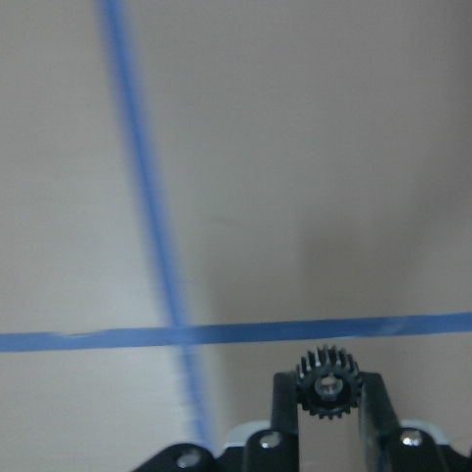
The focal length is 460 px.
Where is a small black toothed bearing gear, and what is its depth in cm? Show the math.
Pixel: (329, 376)
Endpoints: (329, 348), (329, 418)
Apparent size = 418 - 348 = 70 px
True size: about 2.1 cm
Distance = focal length * true size / apparent size = 460 * 2.1 / 70 = 13.8 cm
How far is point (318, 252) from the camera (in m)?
0.219
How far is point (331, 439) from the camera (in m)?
0.152
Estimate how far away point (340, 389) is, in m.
0.145
